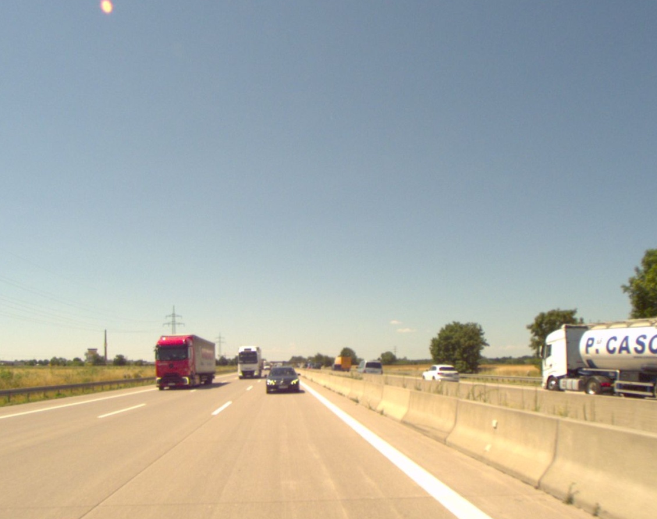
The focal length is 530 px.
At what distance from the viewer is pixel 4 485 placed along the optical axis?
6.84 meters

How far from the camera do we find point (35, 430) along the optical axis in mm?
13413

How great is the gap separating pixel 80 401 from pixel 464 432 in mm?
23043

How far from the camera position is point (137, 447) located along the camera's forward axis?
1006cm

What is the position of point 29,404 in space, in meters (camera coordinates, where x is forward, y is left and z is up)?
(24.11, 14.97, -7.06)

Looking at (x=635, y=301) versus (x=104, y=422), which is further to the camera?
(x=635, y=301)

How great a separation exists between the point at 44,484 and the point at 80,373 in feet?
129

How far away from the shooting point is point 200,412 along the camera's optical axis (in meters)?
17.7

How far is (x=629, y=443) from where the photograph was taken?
821 cm

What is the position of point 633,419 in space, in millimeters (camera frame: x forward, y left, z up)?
(8250, -4600, -2477)

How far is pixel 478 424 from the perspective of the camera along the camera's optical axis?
837 cm

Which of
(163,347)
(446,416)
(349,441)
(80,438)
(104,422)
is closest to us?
(446,416)

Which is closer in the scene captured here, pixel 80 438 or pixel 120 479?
pixel 120 479

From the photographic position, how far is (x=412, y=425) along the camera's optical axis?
11.9 meters

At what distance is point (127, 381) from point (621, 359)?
118 ft

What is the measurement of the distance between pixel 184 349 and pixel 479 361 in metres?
51.7

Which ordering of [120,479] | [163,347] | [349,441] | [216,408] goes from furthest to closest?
[163,347]
[216,408]
[349,441]
[120,479]

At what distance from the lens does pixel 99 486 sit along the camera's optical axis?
6.75m

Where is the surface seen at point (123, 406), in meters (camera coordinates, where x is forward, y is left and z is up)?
(20.92, 8.75, -6.18)

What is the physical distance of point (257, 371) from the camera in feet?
204

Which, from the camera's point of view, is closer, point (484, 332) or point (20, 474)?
point (20, 474)

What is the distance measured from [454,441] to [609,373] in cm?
2147

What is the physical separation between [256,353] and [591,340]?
41.8m
